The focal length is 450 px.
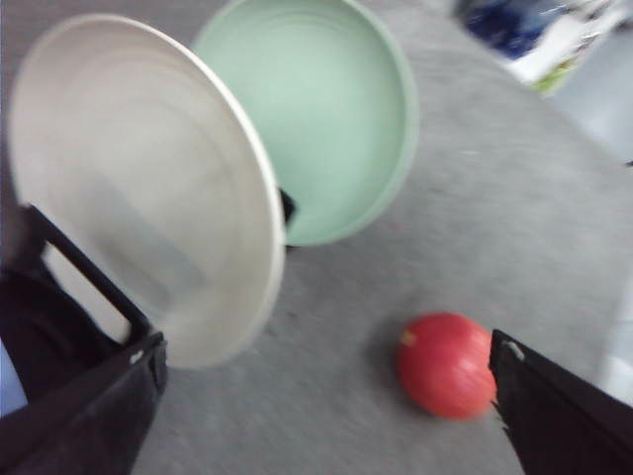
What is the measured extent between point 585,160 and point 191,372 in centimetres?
64.9

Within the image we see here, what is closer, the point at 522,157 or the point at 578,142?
the point at 522,157

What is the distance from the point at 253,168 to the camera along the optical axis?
240mm

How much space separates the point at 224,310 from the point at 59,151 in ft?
0.52

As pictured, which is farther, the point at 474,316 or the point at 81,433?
the point at 474,316

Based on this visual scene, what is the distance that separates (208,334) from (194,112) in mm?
136

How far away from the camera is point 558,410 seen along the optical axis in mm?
89

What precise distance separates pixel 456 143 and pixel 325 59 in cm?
28.7

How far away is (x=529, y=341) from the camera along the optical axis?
459 mm

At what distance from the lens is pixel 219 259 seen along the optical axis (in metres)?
0.28

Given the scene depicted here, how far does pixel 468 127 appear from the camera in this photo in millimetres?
631

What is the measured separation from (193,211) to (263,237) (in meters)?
0.06

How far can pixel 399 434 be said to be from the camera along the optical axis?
14.19 inches

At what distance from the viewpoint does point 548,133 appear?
0.70 metres

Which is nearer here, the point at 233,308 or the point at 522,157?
the point at 233,308

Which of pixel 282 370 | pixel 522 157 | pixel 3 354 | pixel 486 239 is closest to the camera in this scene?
pixel 3 354

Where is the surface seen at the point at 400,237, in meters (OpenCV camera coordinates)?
(0.075, 0.001, 0.475)

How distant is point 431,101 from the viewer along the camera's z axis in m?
0.63

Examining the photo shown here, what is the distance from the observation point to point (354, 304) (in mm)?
412

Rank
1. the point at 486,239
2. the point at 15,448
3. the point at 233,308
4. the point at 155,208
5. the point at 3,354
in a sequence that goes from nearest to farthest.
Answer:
1. the point at 15,448
2. the point at 3,354
3. the point at 233,308
4. the point at 155,208
5. the point at 486,239

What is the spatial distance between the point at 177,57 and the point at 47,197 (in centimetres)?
15.8

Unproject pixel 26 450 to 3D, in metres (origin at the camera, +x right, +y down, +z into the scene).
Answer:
(-0.049, 0.035, 0.072)

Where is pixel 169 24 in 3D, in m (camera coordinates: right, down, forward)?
(-0.184, -0.246, 0.522)
